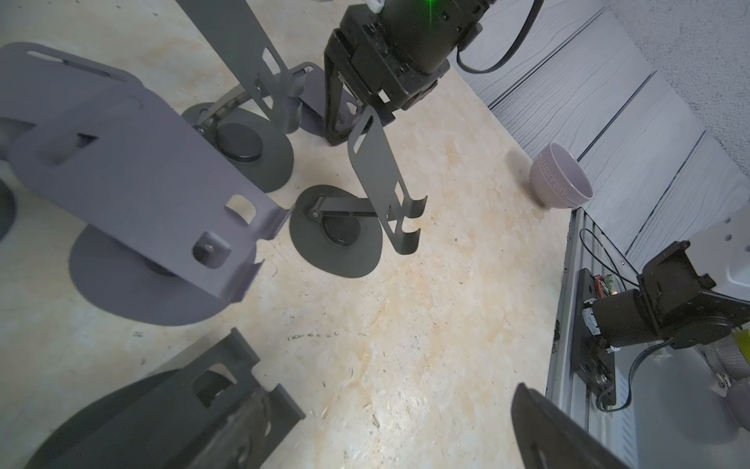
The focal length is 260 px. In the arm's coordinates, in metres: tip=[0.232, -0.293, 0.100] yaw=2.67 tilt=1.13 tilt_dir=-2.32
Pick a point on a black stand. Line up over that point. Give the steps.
Black stand: at (162, 405)
Spot straight below the gripper: (311, 411)
Error right in the picture ≈ -0.072 m
Error up in the picture ≈ -0.001 m
Picture right, in the arm's axes = (cos(yaw), sin(yaw)) = (cos(2.67), sin(2.67)) = (-0.891, 0.454)
Picture up, in the arm's axes = (-sin(yaw), cos(yaw)) = (-0.454, -0.891)
Move = error right × picture right + error up × picture up = -0.072 × (-0.891, 0.454) + (-0.001) × (-0.454, -0.891) = (0.065, -0.032) m
Goal = tip + move = (0.232, -0.293) + (0.065, -0.032) = (0.297, -0.325) m
Length of the move = √(0.065² + (-0.032)²) = 0.072 m
Lined up before moving (within 0.02 m)? 0.072 ≥ 0.02, so no
